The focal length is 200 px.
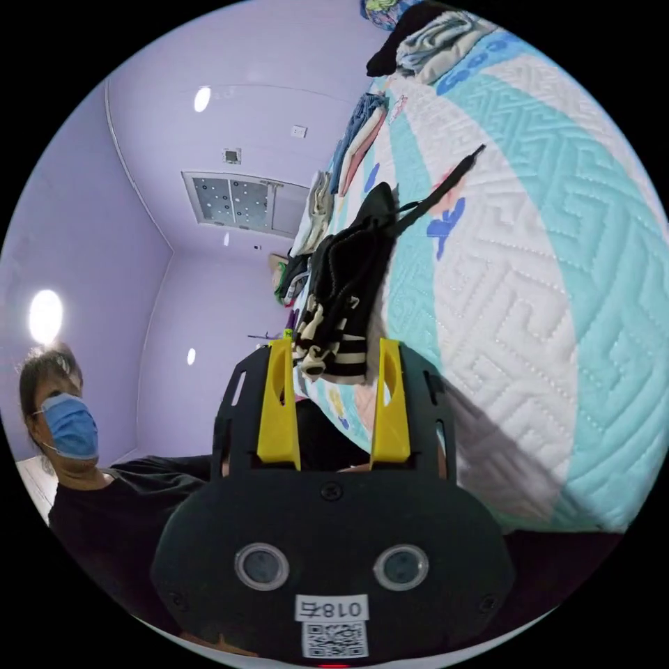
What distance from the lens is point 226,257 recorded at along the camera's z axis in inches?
116.81

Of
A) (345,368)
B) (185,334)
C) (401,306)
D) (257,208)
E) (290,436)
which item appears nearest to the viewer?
(290,436)

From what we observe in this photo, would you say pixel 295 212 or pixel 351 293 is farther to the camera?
pixel 295 212

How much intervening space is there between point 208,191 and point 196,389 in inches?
110.52

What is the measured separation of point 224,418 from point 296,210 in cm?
243.1

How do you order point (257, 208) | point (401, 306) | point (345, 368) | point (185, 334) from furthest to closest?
point (185, 334)
point (257, 208)
point (345, 368)
point (401, 306)

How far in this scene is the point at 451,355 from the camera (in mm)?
106

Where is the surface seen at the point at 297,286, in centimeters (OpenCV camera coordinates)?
(-22.6, -31.0, 106.2)

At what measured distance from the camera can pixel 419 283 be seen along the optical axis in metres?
0.146

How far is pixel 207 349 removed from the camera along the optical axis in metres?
2.782

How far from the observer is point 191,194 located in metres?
1.508

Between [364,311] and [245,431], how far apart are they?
0.173 meters

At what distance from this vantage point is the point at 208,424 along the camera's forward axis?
263.6 centimetres

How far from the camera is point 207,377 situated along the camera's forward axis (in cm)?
273.2

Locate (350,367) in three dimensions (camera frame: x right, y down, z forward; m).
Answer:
(0.014, 0.027, 0.207)

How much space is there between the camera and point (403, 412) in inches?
2.92

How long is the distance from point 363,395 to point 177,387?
3.588m

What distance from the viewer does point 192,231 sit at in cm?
220.1

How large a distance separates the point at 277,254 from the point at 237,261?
87.2cm

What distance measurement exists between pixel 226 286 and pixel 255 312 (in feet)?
2.320

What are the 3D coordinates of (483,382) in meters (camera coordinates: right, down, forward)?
(0.075, 0.021, 0.084)

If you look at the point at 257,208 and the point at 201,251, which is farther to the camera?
the point at 201,251

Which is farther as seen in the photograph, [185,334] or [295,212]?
[185,334]
